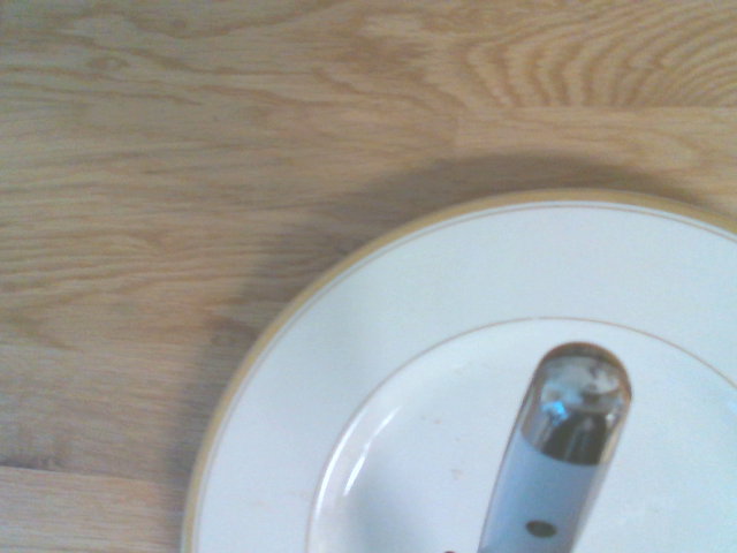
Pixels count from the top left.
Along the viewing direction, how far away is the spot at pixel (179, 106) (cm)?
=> approx. 28.1 cm
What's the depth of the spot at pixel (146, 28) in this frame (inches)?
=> approx. 11.2 in
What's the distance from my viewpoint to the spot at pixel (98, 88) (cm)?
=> approx. 28.7 cm
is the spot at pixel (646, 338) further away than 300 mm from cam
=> no
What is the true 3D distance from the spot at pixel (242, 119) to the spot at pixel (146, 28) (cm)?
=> approx. 5.6 cm
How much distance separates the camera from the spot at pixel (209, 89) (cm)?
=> approx. 27.9 cm
